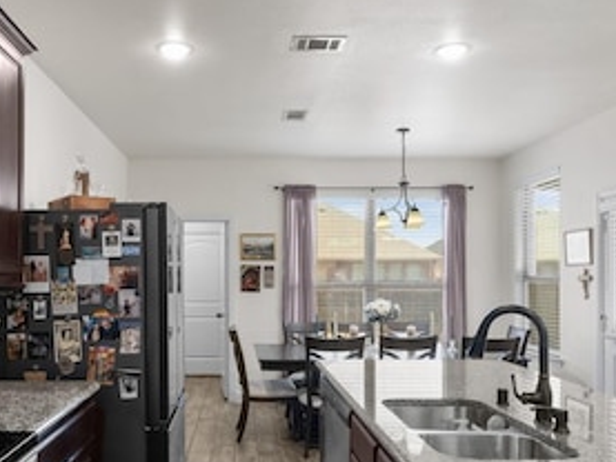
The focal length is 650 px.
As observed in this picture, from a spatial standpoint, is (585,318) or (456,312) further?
(456,312)

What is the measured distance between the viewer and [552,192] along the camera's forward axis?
646 centimetres

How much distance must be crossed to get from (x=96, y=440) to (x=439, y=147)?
5.02m

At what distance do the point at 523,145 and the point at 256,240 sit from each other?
2.92 m

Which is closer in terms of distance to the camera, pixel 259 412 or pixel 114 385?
pixel 114 385

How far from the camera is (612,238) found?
5327mm

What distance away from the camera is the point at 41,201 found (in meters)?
3.92

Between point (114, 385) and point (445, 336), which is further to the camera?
point (445, 336)

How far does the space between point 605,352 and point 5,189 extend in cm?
463

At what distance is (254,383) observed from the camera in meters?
6.52

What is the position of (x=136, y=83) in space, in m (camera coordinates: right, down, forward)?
(-1.15, -0.97, 4.33)

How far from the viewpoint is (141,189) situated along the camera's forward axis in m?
7.03

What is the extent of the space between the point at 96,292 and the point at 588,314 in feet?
14.1

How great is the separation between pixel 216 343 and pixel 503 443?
6064 mm

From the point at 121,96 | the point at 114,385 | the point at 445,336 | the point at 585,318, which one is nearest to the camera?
the point at 114,385

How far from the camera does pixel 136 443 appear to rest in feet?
9.39

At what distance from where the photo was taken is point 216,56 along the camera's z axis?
3.84 meters

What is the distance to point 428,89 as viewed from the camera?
15.4 feet

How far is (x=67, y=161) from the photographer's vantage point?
4620 mm

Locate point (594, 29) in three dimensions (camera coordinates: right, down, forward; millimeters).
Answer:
(1490, -1038, 3636)

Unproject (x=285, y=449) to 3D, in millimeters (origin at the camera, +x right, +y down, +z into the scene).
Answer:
(-181, 1706, 4895)

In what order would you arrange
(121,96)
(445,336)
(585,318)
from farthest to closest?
(445,336) → (585,318) → (121,96)

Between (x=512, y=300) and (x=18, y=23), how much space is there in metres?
5.68
